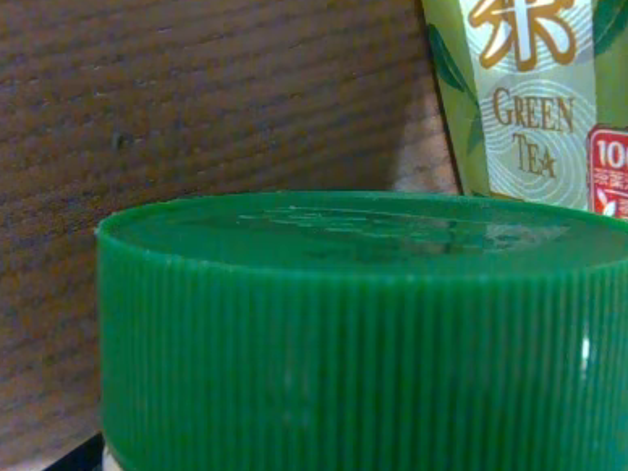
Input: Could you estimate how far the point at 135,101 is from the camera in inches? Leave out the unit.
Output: 3.4
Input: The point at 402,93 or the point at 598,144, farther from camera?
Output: point at 402,93
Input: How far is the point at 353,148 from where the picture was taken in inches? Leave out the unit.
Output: 3.9
